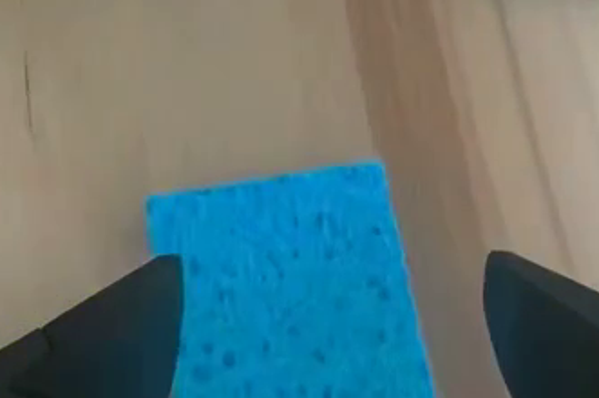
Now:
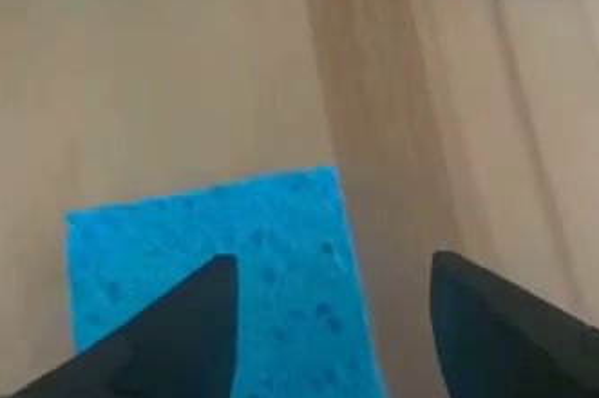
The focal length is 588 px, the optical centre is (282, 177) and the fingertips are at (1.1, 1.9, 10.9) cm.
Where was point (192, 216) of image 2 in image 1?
[261, 201]
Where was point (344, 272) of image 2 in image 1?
[392, 251]
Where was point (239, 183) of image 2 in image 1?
[300, 174]
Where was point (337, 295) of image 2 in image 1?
[386, 270]
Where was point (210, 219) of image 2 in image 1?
[277, 204]
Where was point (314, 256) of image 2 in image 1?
[366, 237]
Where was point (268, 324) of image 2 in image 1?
[329, 293]
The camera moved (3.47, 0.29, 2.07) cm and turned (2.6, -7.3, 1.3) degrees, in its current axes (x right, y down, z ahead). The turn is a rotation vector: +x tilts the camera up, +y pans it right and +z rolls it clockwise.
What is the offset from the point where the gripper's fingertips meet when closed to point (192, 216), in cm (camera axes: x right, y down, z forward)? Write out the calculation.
Same point in image 1: (261, 201)
Lens distortion: small
With the camera's turn undone = (261, 201) rotated by (-2.6, 7.3, -1.3) degrees = (337, 228)
Parallax in x = 337 - 192 = 145 px
Pixels from centre = 337 - 282 = 55 px
Depth = (focal length · move right - pixels from centre · move ahead) / parallax = (588 · 3.47 - 55 · 2.07) / 145 = (2040.36 - 113.85) / 145 = 1926.51 / 145 = 13.3 cm
Right of the camera = (x - centre x) · depth / focal length = (192 - 282) · 13.3 / 588 = -2.0 cm
Down from the camera = (y - centre y) · depth / focal length = (216 - 177) · 13.3 / 588 = 0.9 cm
Offset = (right, down, depth) - fingertips = (-2.0, 0.9, 13.3) - (1.1, 1.9, 10.9) = (-3.1, -1.0, 2.4) cm
Between the fingers? no
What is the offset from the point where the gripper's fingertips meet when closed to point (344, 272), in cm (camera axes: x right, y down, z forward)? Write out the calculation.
Same point in image 1: (392, 251)
Lens distortion: small
With the camera's turn undone = (392, 251) rotated by (-2.6, 7.3, -1.3) degrees = (475, 278)
Parallax in x = 475 - 344 = 131 px
Pixels from centre = 475 - 282 = 193 px
Depth = (focal length · move right - pixels from centre · move ahead) / parallax = (588 · 3.47 - 193 · 2.07) / 131 = (2040.36 - 399.51) / 131 = 1640.85 / 131 = 12.5 cm
Right of the camera = (x - centre x) · depth / focal length = (344 - 282) · 12.5 / 588 = 1.3 cm
Down from the camera = (y - centre y) · depth / focal length = (272 - 177) · 12.5 / 588 = 2.0 cm
Offset = (right, down, depth) - fingertips = (1.3, 2.0, 12.5) - (1.1, 1.9, 10.9) = (0.2, 0.1, 1.6) cm
Between the fingers? maybe
